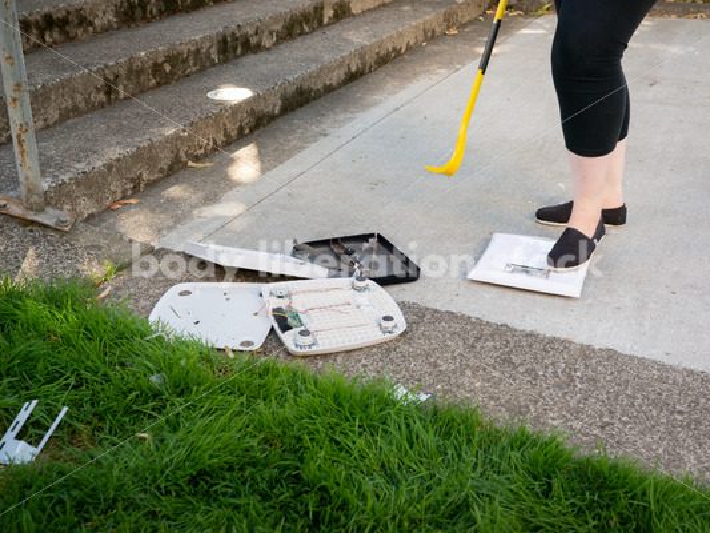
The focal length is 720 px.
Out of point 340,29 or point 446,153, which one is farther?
point 340,29

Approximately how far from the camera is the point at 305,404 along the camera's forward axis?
6.04 feet

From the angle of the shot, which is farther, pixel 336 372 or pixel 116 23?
pixel 116 23

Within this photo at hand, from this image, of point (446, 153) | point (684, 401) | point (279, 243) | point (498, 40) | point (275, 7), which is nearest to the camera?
point (684, 401)

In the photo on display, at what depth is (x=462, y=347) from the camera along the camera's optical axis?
7.22ft

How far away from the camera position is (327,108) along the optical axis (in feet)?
13.8

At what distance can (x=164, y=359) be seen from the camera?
1981 mm

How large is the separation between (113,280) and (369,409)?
3.77ft

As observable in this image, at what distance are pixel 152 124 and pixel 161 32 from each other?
0.97 meters

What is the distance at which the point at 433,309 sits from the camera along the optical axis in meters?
2.39

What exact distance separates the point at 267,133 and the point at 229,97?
0.90 ft

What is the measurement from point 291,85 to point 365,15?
5.74ft

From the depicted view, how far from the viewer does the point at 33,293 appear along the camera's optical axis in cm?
223

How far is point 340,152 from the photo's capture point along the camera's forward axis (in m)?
3.61

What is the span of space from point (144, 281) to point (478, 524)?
58.3 inches

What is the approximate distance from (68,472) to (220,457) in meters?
0.34

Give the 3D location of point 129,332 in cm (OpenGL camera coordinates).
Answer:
(-65, -19, -210)

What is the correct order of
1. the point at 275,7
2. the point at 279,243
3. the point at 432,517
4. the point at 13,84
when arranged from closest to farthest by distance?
1. the point at 432,517
2. the point at 13,84
3. the point at 279,243
4. the point at 275,7

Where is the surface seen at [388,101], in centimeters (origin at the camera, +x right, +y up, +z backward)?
(20, 99, -433)

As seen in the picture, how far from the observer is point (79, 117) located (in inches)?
132

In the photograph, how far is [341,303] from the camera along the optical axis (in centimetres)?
232

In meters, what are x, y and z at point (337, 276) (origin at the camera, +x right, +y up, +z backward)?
(-0.06, -0.03, -2.52)

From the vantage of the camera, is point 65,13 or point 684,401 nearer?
point 684,401
